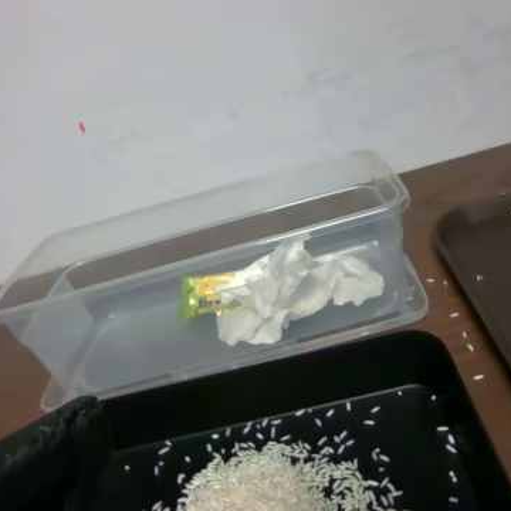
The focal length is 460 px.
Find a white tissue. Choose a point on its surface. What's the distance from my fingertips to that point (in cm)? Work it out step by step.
Where the fingertips would meet: at (311, 419), depth: about 9.5 cm
White tissue: at (286, 286), depth: about 35.0 cm
Ahead = object depth - fingertip depth = 35.0 - 9.5 = 25.5 cm
Right of the fingertips: about -2.2 cm
Down from the fingertips: about -1.1 cm
Distance = sqrt(ahead^2 + right^2 + down^2) = sqrt(25.5^2 + (-2.2)^2 + (-1.1)^2) = 25.6 cm
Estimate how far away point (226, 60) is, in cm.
53.4
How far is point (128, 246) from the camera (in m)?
0.448
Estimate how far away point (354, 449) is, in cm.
27.7
